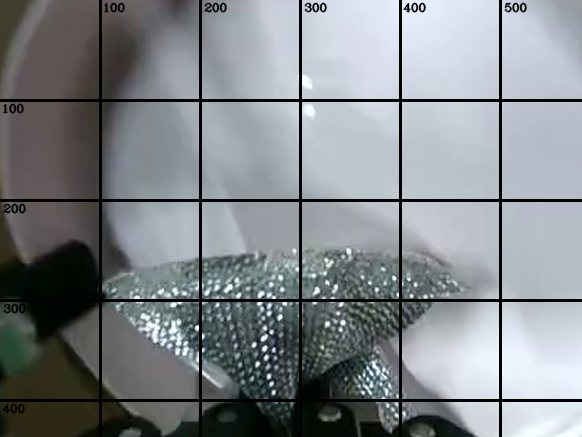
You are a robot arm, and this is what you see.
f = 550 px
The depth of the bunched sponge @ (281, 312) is 0.122 metres.
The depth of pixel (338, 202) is 0.142 metres.
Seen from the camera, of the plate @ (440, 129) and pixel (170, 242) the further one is pixel (170, 242).
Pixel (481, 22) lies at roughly 0.106 metres from the camera.
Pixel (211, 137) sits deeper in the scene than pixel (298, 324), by 0.027 metres.
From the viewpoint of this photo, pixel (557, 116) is 0.109 metres away.
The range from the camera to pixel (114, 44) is 0.140 metres.
